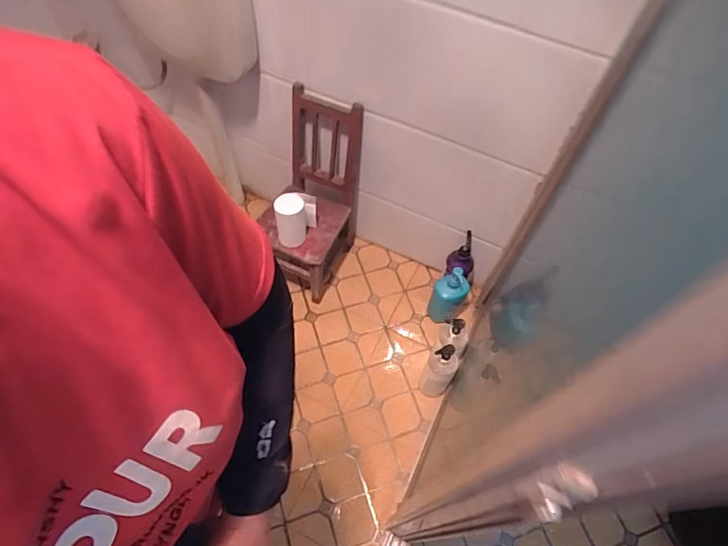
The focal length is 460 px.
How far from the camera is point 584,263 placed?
1228mm

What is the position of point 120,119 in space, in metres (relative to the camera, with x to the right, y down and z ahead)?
(-0.104, -0.066, 0.196)

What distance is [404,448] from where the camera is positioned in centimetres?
126.2

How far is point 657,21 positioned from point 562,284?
2.418ft

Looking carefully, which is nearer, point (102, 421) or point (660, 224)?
point (102, 421)

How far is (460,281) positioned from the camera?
1.320 meters

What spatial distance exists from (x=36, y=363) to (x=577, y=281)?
1.289 m

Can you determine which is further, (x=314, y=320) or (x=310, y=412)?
(x=314, y=320)

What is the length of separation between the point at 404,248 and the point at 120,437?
1.396 metres

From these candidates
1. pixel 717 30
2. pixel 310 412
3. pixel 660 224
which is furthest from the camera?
pixel 310 412

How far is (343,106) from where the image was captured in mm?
1220

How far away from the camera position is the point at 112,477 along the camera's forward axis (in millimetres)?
254

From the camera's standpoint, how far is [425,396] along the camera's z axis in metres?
1.364

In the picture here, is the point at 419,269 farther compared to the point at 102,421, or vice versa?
the point at 419,269

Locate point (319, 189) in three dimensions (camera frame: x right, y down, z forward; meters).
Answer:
(-0.137, -0.256, 1.412)

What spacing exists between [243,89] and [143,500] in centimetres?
126.1

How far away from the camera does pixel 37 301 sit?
0.621ft

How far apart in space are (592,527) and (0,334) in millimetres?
1495

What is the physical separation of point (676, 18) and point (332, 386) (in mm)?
1132

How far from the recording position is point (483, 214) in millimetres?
1325

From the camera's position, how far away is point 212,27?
3.692ft

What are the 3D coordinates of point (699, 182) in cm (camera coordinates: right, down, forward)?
(71.5, -19.4, 97.6)

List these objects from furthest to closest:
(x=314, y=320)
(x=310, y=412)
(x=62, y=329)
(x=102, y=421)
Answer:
1. (x=314, y=320)
2. (x=310, y=412)
3. (x=102, y=421)
4. (x=62, y=329)
